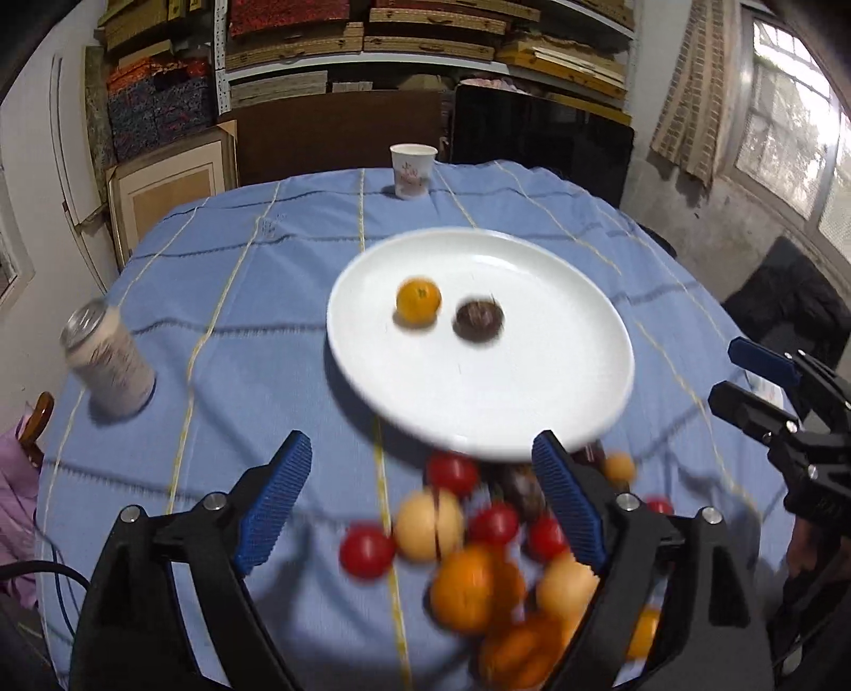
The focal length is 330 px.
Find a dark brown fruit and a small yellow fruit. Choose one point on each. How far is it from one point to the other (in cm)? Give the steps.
Dark brown fruit: at (477, 320), depth: about 25.8 cm
Small yellow fruit: at (418, 298), depth: about 26.0 cm
Offset across the image: about 5.0 cm
Depth offset = 26.0 - 25.8 = 0.2 cm
Distance = sqrt(offset across the image^2 + depth offset^2) = sqrt(5.0^2 + 0.2^2) = 5.0 cm
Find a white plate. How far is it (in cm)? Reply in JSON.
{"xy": [559, 365], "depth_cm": 25.8}
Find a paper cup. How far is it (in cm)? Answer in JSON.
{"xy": [412, 159], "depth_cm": 43.2}
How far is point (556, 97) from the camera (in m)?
1.066
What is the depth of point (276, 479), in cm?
8.2
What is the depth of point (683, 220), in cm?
111.3
